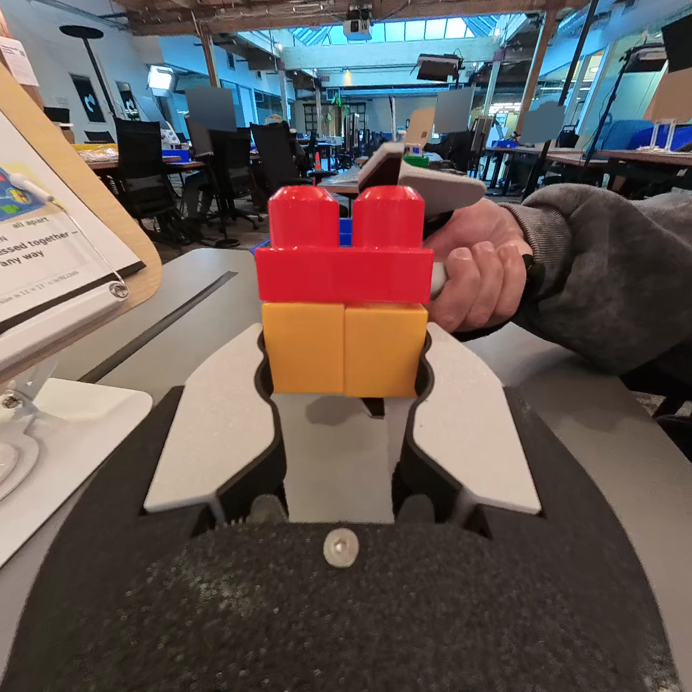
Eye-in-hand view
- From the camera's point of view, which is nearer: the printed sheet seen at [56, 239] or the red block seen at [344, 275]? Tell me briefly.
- The red block, by the look of it.
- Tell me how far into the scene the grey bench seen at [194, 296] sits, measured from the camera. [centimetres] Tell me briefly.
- It's 50.3 cm away.
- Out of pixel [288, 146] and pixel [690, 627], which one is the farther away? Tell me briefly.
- The farther one is pixel [288, 146].
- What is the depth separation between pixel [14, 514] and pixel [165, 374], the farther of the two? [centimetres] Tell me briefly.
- It's 12.8 cm farther away.
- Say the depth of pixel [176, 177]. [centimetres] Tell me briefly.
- I'd say 437.2 cm.
